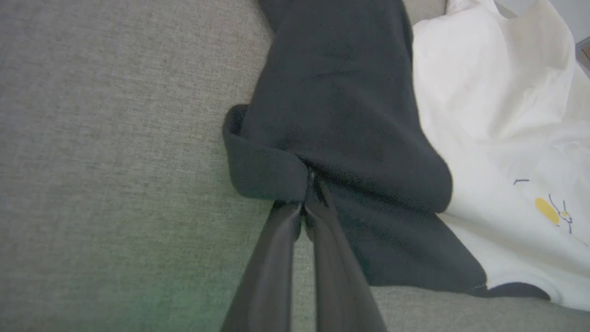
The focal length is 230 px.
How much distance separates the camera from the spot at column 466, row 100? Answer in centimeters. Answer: Roughly 20.0 centimeters from the viewpoint.
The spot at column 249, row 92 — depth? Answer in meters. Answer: I'd estimate 0.130 meters.
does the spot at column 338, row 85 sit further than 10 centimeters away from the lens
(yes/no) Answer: Yes
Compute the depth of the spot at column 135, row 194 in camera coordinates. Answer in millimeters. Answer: About 102 millimeters.
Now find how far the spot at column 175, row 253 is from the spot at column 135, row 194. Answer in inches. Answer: 1.3 inches or so.
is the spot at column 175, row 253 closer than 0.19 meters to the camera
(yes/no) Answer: Yes
